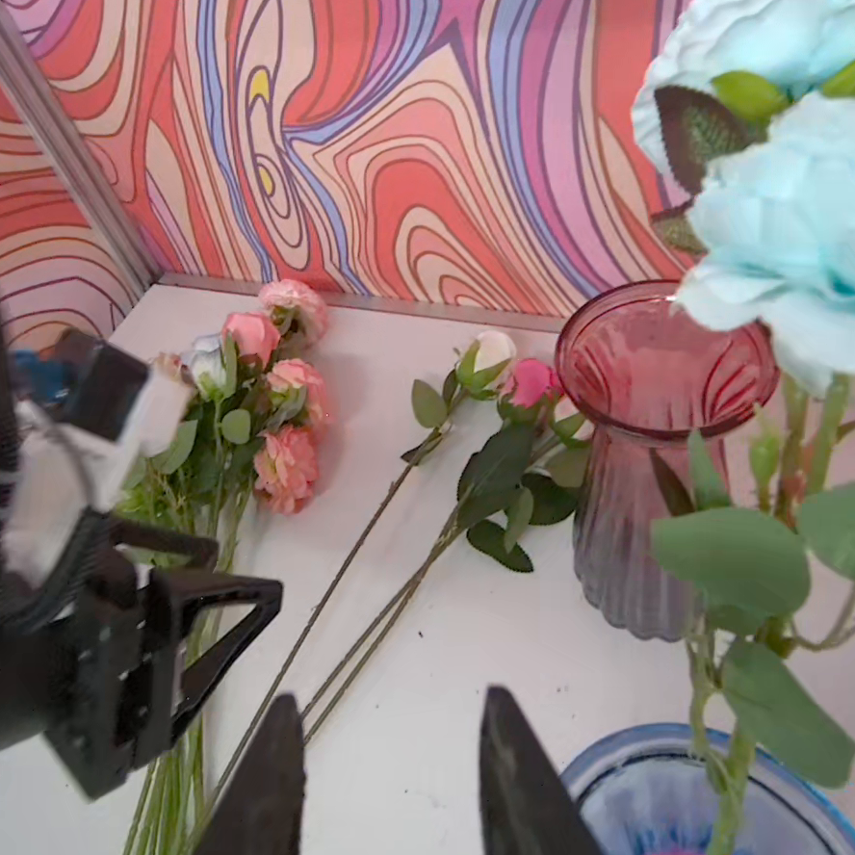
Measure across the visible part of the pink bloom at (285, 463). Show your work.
True span: about 6.9 cm
Opposite edges: (283, 428), (290, 512)
Span in pixels = sqrt((290 - 283)^2 + (512 - 428)^2) = 84 px
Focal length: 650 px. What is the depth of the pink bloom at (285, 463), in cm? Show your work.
Distance = focal length * true span / span in pixels = 650 * 6.9 / 84 = 53.4 cm
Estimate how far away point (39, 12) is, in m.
0.69
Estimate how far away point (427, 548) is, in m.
0.52
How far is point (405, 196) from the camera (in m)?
0.66
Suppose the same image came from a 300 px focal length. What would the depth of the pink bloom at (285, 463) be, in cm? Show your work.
Distance = focal length * true span / span in pixels = 300 * 6.9 / 84 = 24.6 cm
